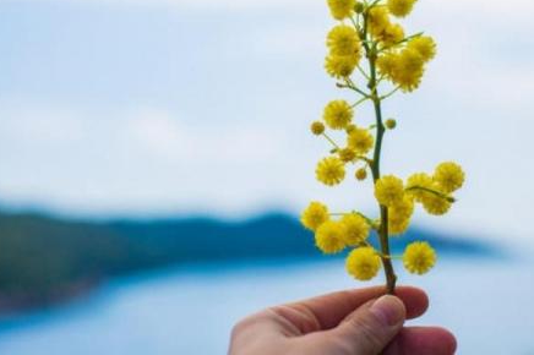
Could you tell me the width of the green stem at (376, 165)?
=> I'd say 3 millimeters.
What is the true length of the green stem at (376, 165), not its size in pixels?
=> 123 millimeters.
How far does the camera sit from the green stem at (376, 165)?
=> 545 millimeters, roughly.
